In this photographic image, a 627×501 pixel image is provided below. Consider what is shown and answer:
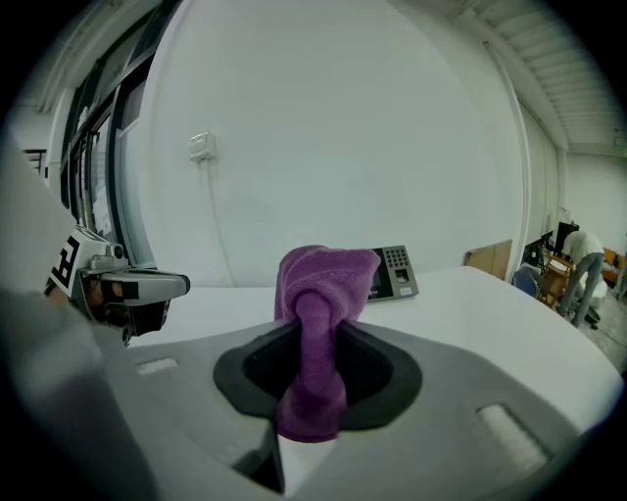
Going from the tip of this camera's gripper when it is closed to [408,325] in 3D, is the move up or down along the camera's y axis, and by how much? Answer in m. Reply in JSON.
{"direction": "down", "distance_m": 0.098}

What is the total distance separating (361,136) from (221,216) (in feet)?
1.784

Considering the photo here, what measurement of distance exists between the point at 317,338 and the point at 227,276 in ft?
1.804

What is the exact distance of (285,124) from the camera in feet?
1.264

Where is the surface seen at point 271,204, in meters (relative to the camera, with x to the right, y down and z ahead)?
(-0.141, -0.139, 0.458)

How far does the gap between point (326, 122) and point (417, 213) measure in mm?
456

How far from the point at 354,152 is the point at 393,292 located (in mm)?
429

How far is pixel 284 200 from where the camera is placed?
457 mm

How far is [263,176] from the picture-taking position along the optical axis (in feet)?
1.415

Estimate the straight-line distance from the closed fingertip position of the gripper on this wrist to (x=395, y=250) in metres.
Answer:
0.325

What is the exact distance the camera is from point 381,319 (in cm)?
27.1

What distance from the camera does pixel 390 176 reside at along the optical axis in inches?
17.64

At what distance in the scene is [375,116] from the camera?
383 millimetres

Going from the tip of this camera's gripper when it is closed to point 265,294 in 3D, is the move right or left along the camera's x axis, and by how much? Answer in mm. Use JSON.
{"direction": "left", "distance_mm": 146}

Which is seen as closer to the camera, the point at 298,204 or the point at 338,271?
the point at 338,271

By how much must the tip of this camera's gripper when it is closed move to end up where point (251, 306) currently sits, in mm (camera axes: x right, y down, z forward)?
(-165, 105, 256)

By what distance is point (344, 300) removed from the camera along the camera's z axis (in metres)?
0.099

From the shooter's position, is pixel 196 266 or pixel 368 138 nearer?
pixel 368 138

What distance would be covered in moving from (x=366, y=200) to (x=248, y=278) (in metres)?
0.511

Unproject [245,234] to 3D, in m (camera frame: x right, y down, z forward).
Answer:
(-0.241, -0.046, 0.480)

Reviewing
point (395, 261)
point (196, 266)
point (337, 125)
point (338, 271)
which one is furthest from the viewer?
point (196, 266)

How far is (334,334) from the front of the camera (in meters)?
0.095

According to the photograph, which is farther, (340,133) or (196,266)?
(196,266)

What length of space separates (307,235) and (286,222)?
80 mm

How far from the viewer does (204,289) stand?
0.475 metres

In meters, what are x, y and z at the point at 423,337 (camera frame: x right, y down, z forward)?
(0.193, 0.160, 0.206)

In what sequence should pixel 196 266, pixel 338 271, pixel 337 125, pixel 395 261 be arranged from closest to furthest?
pixel 338 271 → pixel 395 261 → pixel 337 125 → pixel 196 266
